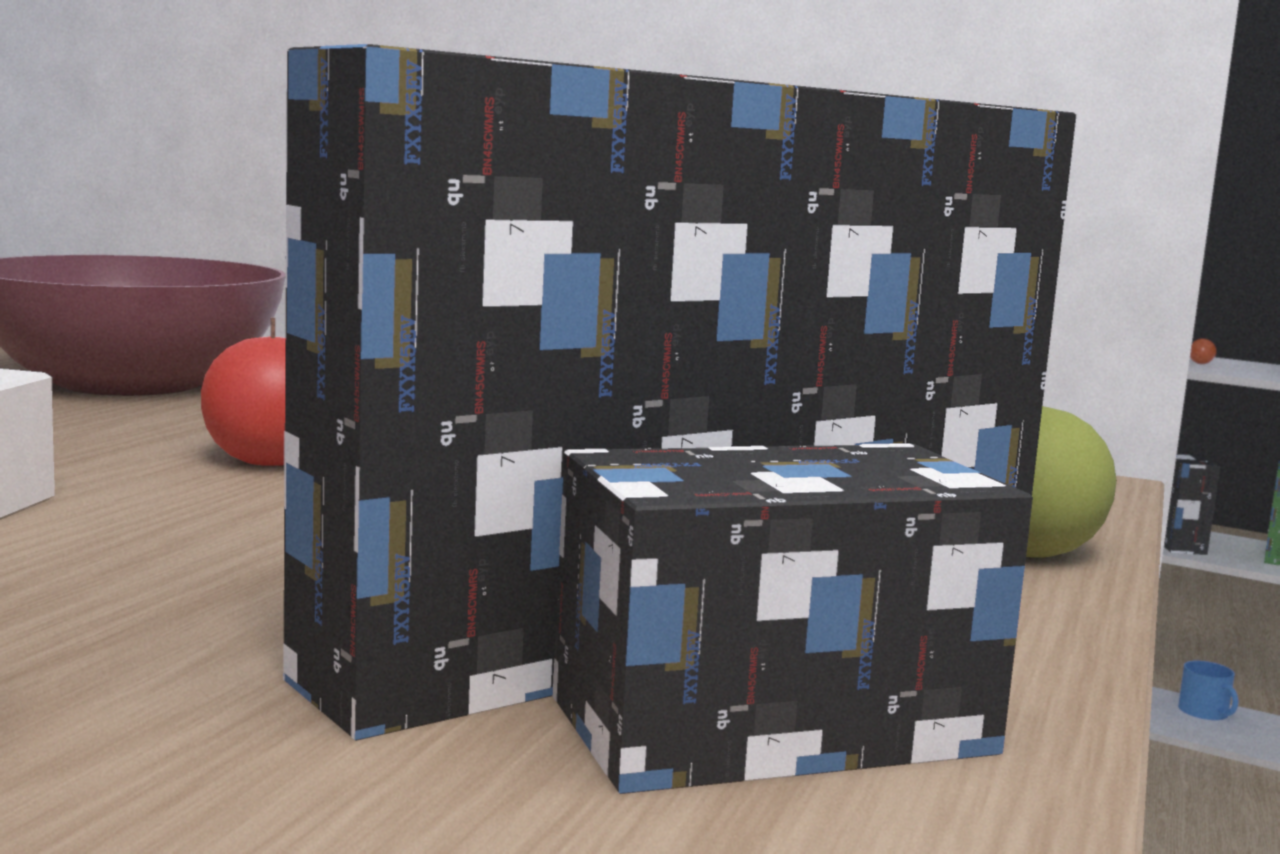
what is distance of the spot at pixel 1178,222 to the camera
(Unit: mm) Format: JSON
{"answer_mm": 1059}
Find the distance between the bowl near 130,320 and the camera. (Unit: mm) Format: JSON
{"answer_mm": 796}
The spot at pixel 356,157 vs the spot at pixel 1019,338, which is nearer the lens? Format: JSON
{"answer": "spot at pixel 356,157"}
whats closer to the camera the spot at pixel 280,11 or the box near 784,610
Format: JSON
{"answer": "box near 784,610"}
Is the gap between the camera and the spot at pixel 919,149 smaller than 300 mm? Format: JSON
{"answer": false}
